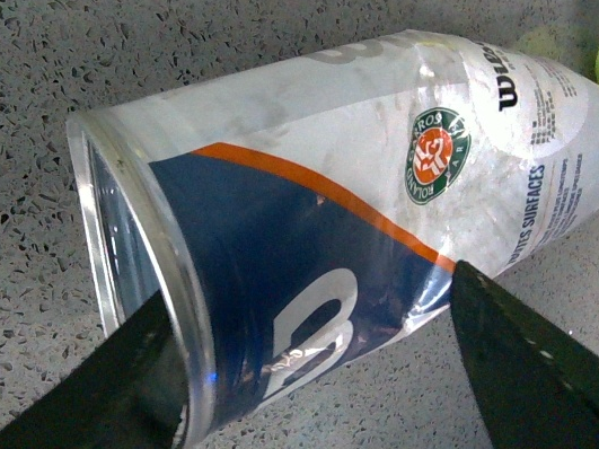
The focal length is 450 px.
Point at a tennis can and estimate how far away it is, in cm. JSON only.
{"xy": [349, 201], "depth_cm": 9.8}
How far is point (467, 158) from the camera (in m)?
0.123
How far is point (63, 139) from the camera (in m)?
0.124
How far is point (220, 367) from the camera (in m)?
0.080
